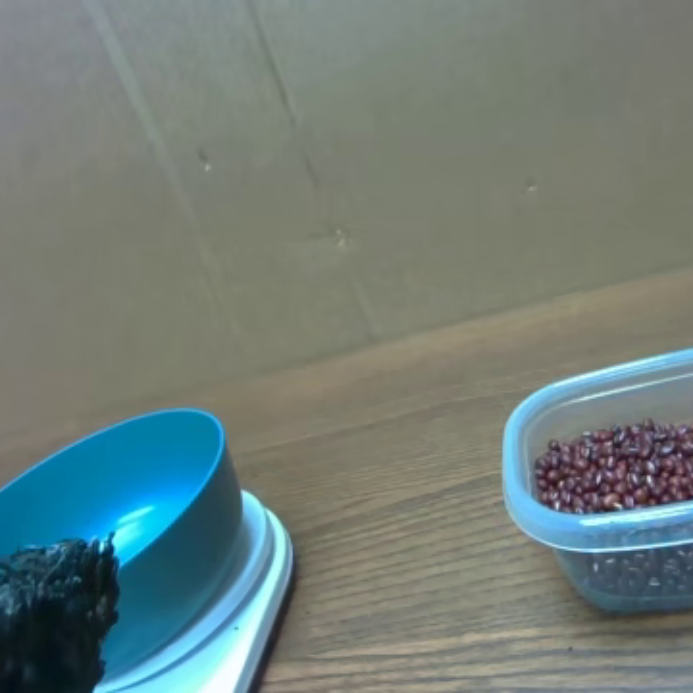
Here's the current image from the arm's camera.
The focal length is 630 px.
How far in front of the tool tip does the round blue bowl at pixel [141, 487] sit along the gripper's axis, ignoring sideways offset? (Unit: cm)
The round blue bowl is 25.6 cm ahead.
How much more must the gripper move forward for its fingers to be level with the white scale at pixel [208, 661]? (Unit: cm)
The white scale: 14.5 cm.
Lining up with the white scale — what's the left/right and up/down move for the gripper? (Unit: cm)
Shift 10.9 cm to the left and 20.3 cm down.
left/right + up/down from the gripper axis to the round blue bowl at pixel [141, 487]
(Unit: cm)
The sideways and vertical offset from the gripper's axis to the round blue bowl at pixel [141, 487] is 18.6 cm to the left and 18.2 cm down.
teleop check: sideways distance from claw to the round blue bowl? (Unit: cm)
My estimate is 18.6 cm to the left.
